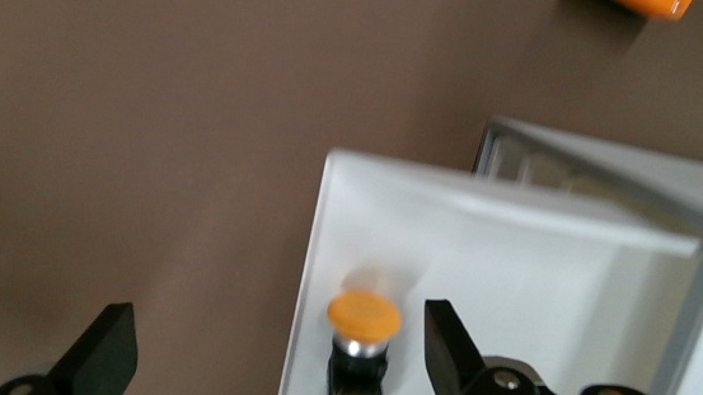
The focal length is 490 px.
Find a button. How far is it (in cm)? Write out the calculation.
Pixel: (364, 318)
Edges: (327, 307), (400, 327)
Apparent span = √((400 - 327)² + (327 - 307)²) = 76 px
Physical span ≈ 3.9 cm
Depth = focal length × physical span / apparent span = 490 × 3.9 / 76 = 25.1 cm
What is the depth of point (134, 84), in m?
0.472
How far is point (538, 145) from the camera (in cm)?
36.3
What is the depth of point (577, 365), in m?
0.271
